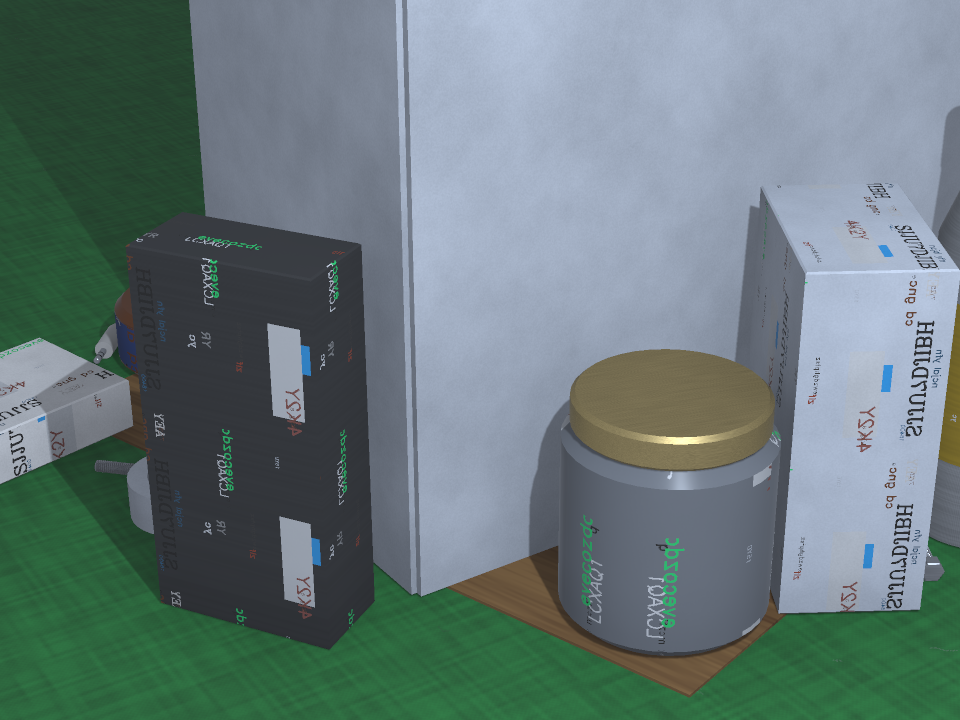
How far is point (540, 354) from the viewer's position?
0.76 m

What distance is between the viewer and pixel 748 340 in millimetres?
828

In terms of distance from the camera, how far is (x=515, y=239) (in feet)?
2.38

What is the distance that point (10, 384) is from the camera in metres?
0.89

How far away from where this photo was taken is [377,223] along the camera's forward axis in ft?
2.34

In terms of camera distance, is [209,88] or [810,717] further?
[209,88]

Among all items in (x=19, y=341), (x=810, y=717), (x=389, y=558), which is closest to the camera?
(x=810, y=717)

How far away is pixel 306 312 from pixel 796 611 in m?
0.25

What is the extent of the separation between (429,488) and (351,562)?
0.147 ft

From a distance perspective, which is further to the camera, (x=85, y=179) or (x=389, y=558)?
(x=85, y=179)

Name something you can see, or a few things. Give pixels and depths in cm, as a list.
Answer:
- plug (106,344): 98.0 cm

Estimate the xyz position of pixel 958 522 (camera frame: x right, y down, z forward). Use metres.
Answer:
(0.213, 0.072, 0.798)

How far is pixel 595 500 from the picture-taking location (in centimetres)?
70.6

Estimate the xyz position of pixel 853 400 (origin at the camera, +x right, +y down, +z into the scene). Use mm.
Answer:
(148, 16, 712)

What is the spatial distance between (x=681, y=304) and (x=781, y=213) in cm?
7.2

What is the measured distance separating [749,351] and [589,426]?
0.512 ft

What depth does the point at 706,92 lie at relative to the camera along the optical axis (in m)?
0.76

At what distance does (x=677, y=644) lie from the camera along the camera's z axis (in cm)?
71.9
